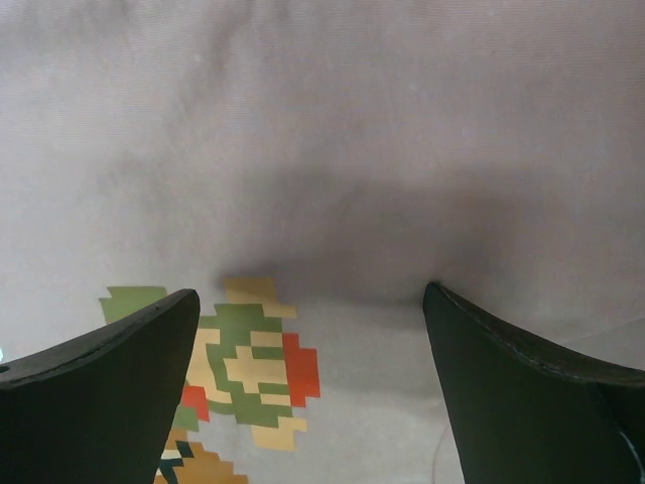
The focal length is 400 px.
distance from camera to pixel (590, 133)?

Pixel (590, 133) lies at roughly 11.9 cm from the camera.

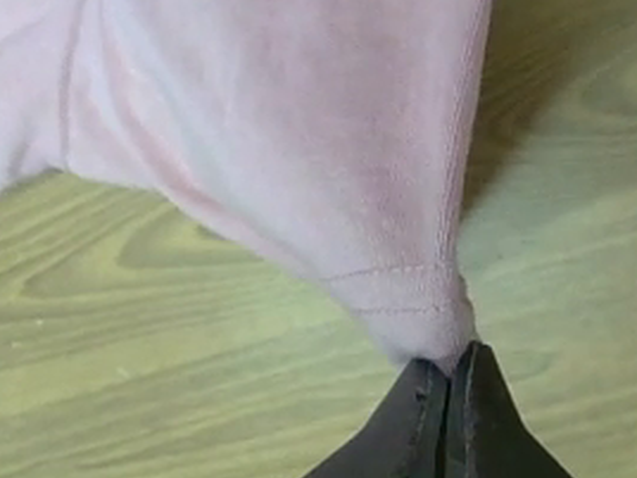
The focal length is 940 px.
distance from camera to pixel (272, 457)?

Pixel (272, 457) lies at roughly 34.7 cm from the camera.

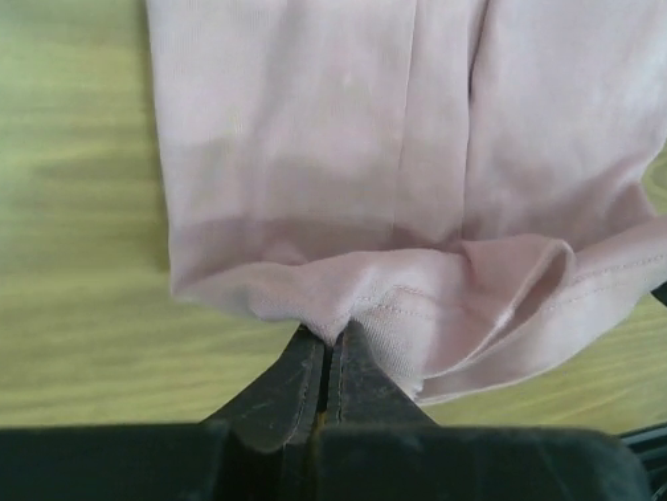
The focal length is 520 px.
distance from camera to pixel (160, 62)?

Pixel (160, 62) lies at roughly 15.9 cm from the camera.

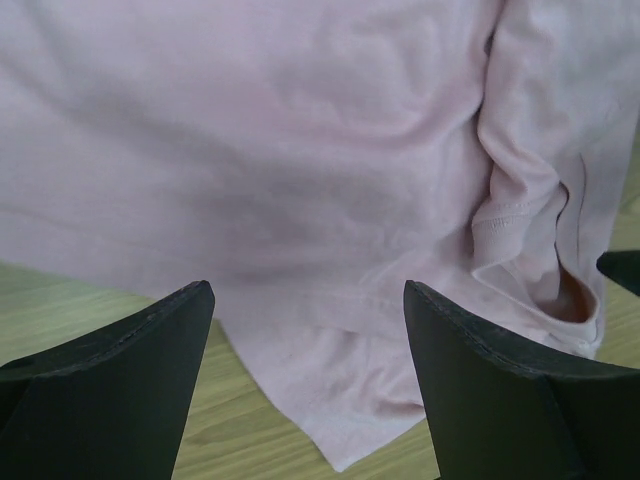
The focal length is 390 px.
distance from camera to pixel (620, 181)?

Pixel (620, 181) lies at roughly 25.8 cm from the camera.

